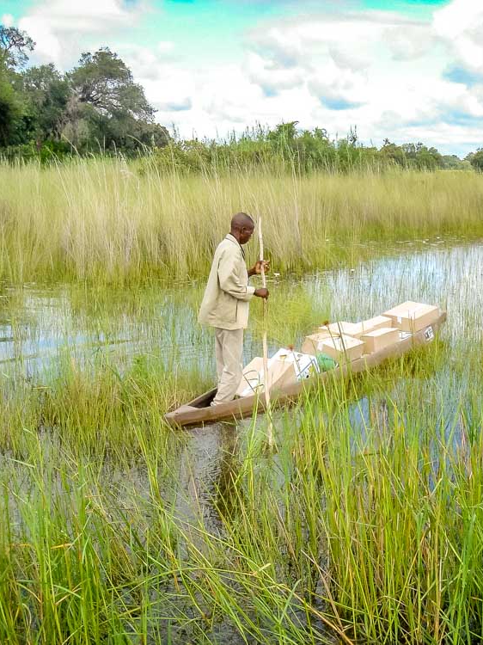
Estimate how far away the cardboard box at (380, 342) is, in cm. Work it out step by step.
Endpoints: (364, 345), (399, 332)
Physical size ≈ 33.8 cm
Size in the image = √((399 - 364)² + (345 - 332)²) = 37 px
Focal length ≈ 690 px
Depth = focal length × physical size / size in the image = 690 × 33.8 / 37 = 630.3 cm
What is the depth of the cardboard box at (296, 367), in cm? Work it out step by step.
Endpoints: (268, 366), (318, 366)
Physical size ≈ 40.1 cm
Size in the image = 318 - 268 = 50 px
Depth = focal length × physical size / size in the image = 690 × 40.1 / 50 = 553.4 cm
